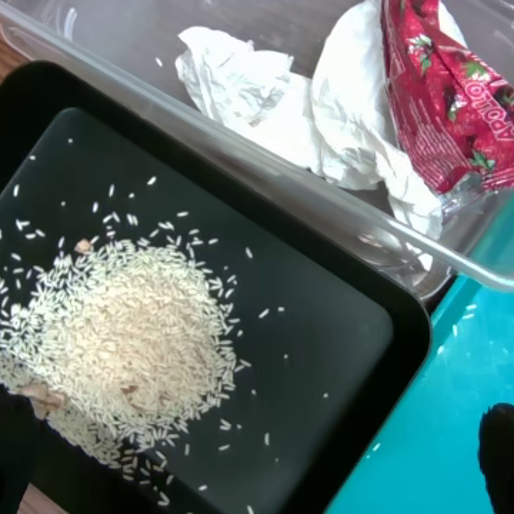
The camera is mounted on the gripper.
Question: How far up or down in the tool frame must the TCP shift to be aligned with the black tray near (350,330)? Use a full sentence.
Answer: The up/down offset of the black tray near (350,330) from the tool axis, in the end effector's frame, is 3.2 inches down.

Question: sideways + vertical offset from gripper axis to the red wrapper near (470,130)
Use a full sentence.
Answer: Along its own axes, the gripper should go toward the red wrapper near (470,130) by 3.7 inches right and 1.2 inches up.

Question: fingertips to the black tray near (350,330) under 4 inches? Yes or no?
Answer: no

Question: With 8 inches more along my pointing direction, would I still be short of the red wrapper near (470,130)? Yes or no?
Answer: no

